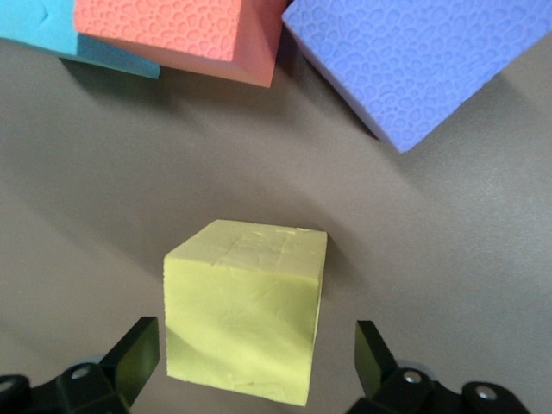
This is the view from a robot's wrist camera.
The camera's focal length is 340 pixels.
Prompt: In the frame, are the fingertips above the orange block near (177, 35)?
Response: No.

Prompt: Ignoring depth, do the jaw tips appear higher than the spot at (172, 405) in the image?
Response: Yes.

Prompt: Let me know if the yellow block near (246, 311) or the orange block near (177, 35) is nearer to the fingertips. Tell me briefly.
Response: My pick is the yellow block.

